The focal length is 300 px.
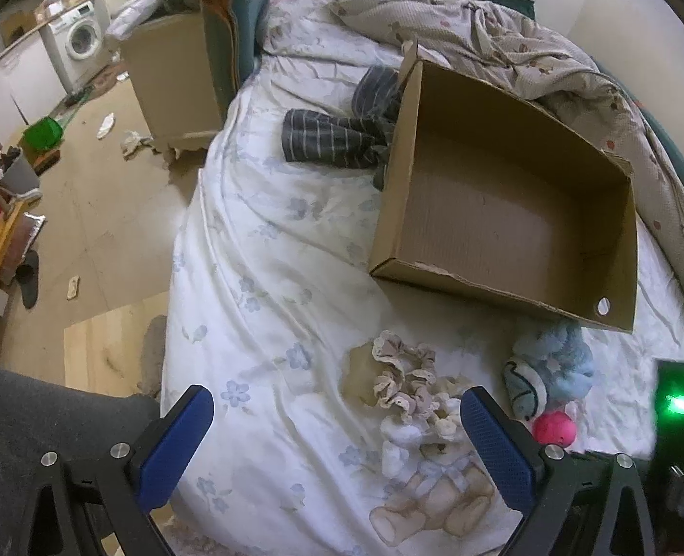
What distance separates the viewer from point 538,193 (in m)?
0.302

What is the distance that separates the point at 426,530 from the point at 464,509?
0.038m

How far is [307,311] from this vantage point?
24.6cm

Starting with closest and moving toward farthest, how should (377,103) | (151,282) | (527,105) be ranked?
1. (527,105)
2. (377,103)
3. (151,282)

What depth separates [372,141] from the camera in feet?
1.070

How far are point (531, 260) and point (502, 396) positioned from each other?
158 millimetres

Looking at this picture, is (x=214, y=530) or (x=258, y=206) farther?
(x=258, y=206)

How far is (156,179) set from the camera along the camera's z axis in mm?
890

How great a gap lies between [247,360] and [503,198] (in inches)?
12.42

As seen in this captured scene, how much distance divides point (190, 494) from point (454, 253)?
326 millimetres

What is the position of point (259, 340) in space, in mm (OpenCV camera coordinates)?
(-68, 51, 231)

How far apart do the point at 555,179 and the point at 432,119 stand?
0.591ft

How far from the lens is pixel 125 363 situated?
0.488 m

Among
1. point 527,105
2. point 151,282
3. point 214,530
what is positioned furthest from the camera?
point 151,282

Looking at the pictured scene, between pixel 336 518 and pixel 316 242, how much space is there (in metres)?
0.241

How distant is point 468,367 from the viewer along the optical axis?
0.243m

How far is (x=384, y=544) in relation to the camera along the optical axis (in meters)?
0.164

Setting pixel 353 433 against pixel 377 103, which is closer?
pixel 353 433

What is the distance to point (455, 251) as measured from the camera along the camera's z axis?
0.285 metres

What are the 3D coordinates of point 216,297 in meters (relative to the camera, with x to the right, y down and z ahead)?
(-0.109, 0.016, 0.242)

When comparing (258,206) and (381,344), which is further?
(258,206)

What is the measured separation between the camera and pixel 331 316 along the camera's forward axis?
24.7cm

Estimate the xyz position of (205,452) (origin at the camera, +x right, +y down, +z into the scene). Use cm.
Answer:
(-10.6, 13.3, 18.3)
